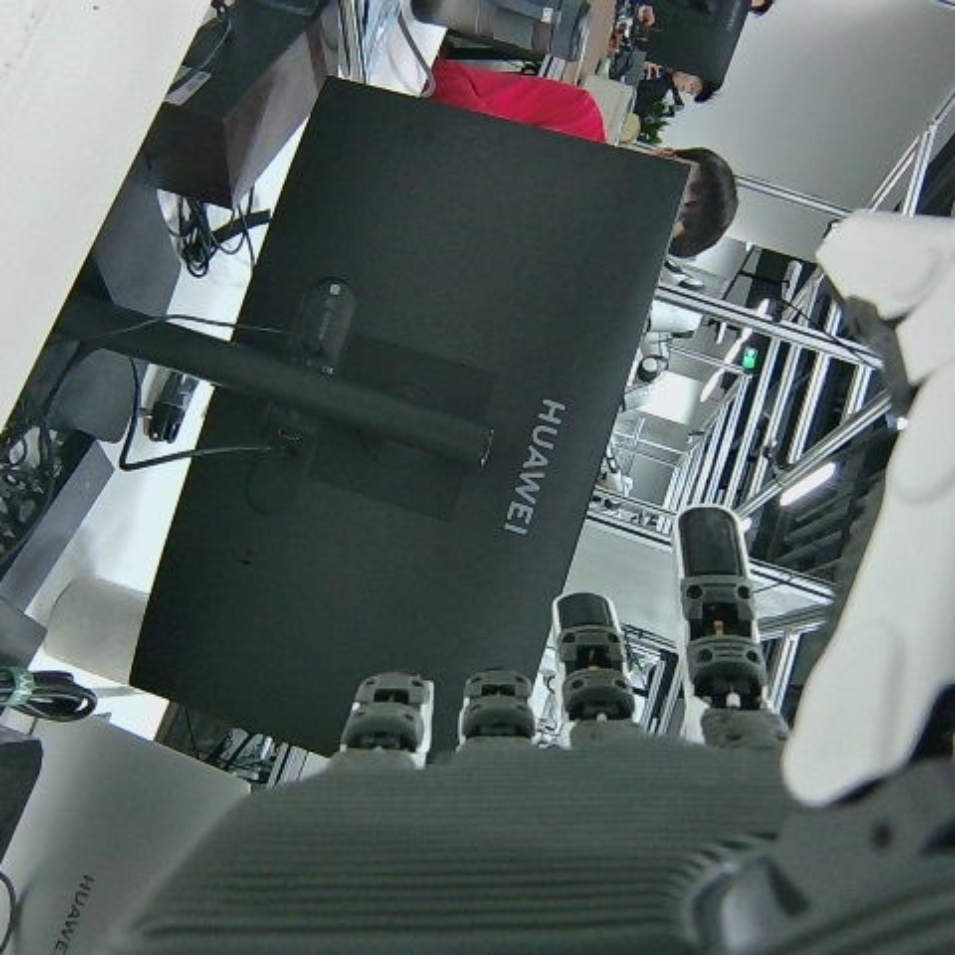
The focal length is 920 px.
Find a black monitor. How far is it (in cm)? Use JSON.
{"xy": [494, 247], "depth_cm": 73.8}
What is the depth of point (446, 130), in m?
0.758
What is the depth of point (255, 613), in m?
0.731
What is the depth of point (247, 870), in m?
0.094
